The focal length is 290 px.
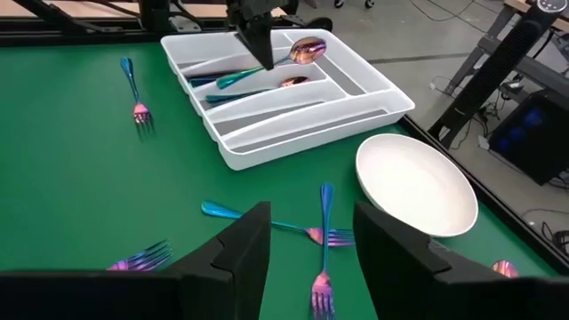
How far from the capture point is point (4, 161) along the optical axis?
0.331m

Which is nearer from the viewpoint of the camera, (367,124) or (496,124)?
(367,124)

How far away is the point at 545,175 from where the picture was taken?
76.35 inches

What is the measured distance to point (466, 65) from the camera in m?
2.499

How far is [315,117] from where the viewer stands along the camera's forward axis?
0.489 meters

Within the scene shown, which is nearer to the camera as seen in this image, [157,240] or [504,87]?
[157,240]

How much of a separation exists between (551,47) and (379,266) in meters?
3.615

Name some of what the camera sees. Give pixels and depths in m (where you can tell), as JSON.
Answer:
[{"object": "white divided tray", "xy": [293, 110]}, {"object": "iridescent spoon", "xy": [307, 50], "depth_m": 0.453}]

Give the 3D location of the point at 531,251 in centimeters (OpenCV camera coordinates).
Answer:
(37.0, 13.5, 43.0)

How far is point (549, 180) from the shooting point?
6.331ft

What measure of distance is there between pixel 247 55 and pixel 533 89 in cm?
283.4

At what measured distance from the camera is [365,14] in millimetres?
3532

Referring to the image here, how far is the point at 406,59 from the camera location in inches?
115.48

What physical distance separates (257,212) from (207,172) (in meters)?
0.312

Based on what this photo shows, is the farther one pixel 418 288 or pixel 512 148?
pixel 512 148

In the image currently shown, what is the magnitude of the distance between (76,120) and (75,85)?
82mm

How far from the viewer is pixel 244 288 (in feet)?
0.218

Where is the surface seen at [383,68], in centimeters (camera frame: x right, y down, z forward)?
(91.4, -87.0, 267.8)
